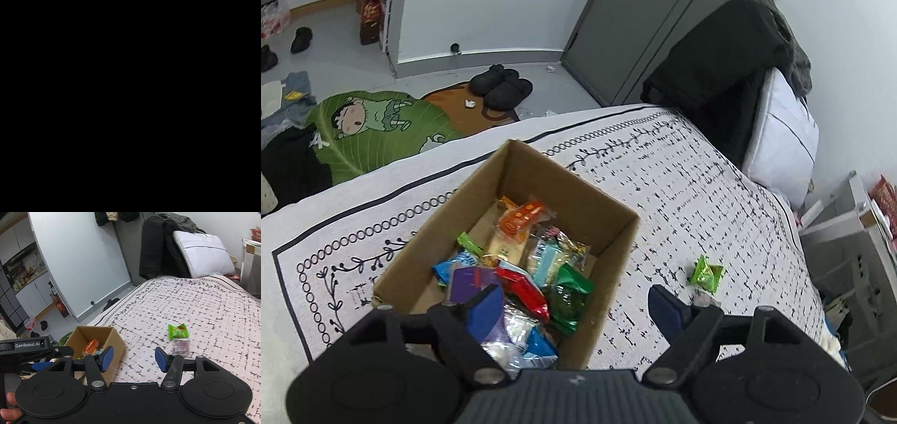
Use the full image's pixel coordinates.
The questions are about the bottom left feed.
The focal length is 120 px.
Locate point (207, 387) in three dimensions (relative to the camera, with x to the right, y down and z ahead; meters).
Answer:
(0.038, 0.035, 0.047)

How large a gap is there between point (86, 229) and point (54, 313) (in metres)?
1.482

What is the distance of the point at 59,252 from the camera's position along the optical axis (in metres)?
0.935

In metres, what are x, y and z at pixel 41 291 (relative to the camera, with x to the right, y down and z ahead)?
(-1.797, -0.526, 1.787)

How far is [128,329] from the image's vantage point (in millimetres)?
419

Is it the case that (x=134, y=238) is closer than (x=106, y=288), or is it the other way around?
(x=134, y=238)

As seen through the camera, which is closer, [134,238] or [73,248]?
[73,248]

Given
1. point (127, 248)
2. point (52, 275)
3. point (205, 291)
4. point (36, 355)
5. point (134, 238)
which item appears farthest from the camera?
point (127, 248)

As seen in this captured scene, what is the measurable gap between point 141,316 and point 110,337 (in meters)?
0.188

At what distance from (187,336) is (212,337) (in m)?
0.077

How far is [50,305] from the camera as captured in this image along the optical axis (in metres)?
2.011

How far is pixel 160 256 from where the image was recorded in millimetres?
539

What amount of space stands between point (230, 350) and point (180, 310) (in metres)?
0.223

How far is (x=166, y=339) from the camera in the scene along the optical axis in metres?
0.344

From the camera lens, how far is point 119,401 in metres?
0.045

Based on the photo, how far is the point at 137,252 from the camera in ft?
4.165

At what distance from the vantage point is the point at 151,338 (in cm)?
36.0

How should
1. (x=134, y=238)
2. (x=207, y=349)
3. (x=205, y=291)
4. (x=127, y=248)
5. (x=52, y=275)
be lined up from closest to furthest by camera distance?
(x=207, y=349)
(x=205, y=291)
(x=52, y=275)
(x=134, y=238)
(x=127, y=248)

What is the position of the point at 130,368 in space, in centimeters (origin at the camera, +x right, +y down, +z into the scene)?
(-1.1, 13.0, 30.8)

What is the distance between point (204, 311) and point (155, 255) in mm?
373

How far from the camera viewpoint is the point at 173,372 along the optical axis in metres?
0.068

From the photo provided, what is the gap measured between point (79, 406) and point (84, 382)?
0.282 metres

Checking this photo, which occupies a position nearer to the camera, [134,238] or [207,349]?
[207,349]
